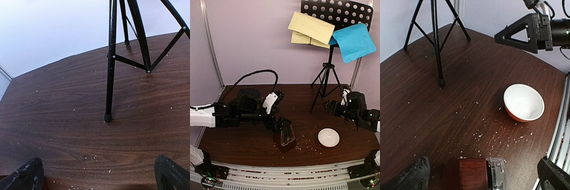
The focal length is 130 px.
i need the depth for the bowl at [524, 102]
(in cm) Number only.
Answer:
37.7
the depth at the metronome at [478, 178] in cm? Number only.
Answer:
9.9
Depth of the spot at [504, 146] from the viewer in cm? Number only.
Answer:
31.2
